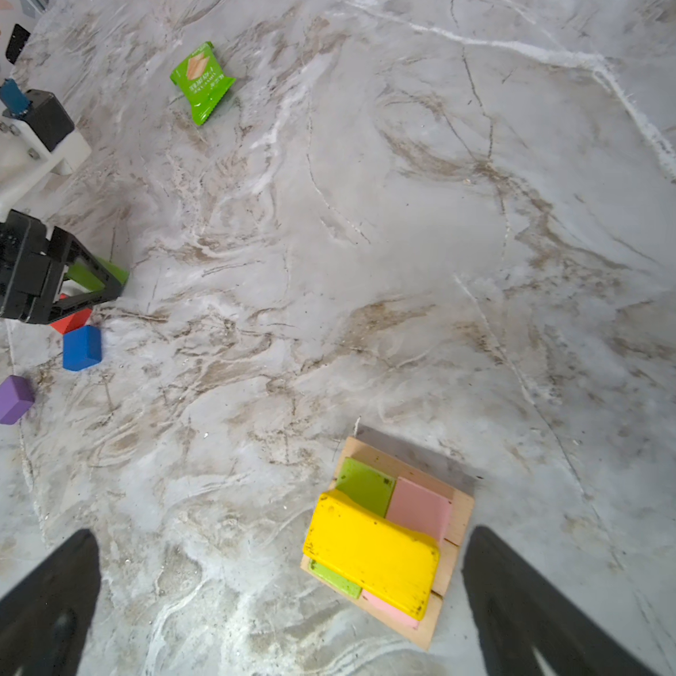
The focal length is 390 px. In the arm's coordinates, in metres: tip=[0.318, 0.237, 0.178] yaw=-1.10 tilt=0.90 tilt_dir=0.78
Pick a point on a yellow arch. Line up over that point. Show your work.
Yellow arch: pixel (372, 554)
Spot straight below the gripper: (356, 519)
Gap right in the image ≈ 0.007 m
Gap up in the image ≈ -0.013 m
Image right, in the arm's axes = (cos(yaw), sin(yaw)) = (cos(-1.10), sin(-1.10)) = (0.454, -0.891)
Image up, in the arm's axes = (-sin(yaw), cos(yaw)) = (0.891, 0.454)
Move = gap right * image right + gap up * image up = 0.007 * (0.454, -0.891) + (-0.013) * (0.891, 0.454) = (-0.008, -0.012) m
New position = tip + move = (0.318, 0.237) + (-0.008, -0.012) = (0.310, 0.225) m
Distance to move = sqrt((-0.008)^2 + (-0.012)^2) = 0.014 m
Lined up to begin with (within 0.02 m)? 0.014 < 0.02, so yes
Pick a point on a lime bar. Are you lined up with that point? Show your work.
Lime bar: pixel (365, 485)
Spot straight below the gripper: (356, 519)
Gap right in the image ≈ 0.000 m
Gap up in the image ≈ 0.013 m
Image right, in the arm's axes = (cos(yaw), sin(yaw)) = (cos(-1.10), sin(-1.10)) = (0.454, -0.891)
Image up, in the arm's axes = (-sin(yaw), cos(yaw)) = (0.891, 0.454)
Move = gap right * image right + gap up * image up = 0.000 * (0.454, -0.891) + 0.013 * (0.891, 0.454) = (0.012, 0.006) m
New position = tip + move = (0.318, 0.237) + (0.012, 0.006) = (0.330, 0.243) m
Distance to move = sqrt(0.012^2 + 0.006^2) = 0.013 m
Lined up (within 0.02 m)? 0.013 < 0.02, so yes
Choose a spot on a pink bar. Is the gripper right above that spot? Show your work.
Pink bar: pixel (419, 508)
Spot straight below the gripper: (356, 519)
Gap right in the image ≈ 0.028 m
Gap up in the image ≈ 0.002 m
Image right, in the arm's axes = (cos(yaw), sin(yaw)) = (cos(-1.10), sin(-1.10)) = (0.454, -0.891)
Image up, in the arm's axes = (-sin(yaw), cos(yaw)) = (0.891, 0.454)
Move = gap right * image right + gap up * image up = 0.028 * (0.454, -0.891) + 0.002 * (0.891, 0.454) = (0.014, -0.024) m
New position = tip + move = (0.318, 0.237) + (0.014, -0.024) = (0.332, 0.213) m
Distance to move = sqrt(0.014^2 + (-0.024)^2) = 0.028 m
Lined up (within 0.02 m)? 0.028 >= 0.02, so no
